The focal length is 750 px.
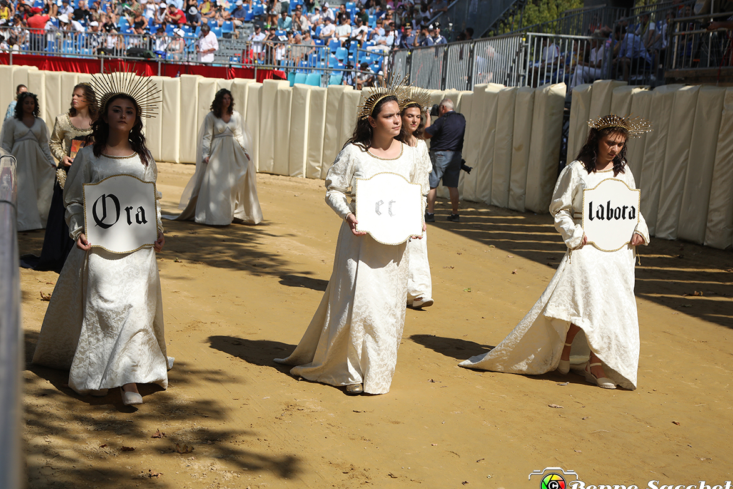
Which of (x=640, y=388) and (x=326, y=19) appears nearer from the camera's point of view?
(x=640, y=388)

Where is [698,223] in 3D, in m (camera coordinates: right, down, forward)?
(5.45, -0.35, 12.25)

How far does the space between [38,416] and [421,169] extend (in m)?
3.36

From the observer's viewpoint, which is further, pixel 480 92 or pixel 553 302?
pixel 480 92

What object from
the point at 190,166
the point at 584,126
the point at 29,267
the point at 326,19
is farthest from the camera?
the point at 326,19

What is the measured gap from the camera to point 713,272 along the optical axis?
1059cm

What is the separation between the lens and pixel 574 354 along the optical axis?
630cm

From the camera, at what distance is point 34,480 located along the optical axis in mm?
3722

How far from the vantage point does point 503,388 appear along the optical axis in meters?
5.75

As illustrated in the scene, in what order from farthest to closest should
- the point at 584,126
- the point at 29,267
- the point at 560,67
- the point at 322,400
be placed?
the point at 560,67
the point at 584,126
the point at 29,267
the point at 322,400

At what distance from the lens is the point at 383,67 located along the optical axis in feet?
78.4

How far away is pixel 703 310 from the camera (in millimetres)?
8752

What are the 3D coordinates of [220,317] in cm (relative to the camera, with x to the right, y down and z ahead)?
(-143, 71, 728)

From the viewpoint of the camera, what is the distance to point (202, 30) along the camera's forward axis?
23692 millimetres

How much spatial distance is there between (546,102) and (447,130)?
9.41ft

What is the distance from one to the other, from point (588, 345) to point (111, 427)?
356cm

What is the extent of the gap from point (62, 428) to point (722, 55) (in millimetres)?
13530

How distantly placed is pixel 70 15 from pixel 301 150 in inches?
504

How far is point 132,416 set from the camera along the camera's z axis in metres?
4.70

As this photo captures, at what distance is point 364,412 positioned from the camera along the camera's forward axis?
5042mm

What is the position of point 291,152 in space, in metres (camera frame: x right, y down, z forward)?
(-2.02, -2.49, 20.24)

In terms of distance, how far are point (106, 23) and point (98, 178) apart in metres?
23.9

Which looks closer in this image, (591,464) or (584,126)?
(591,464)
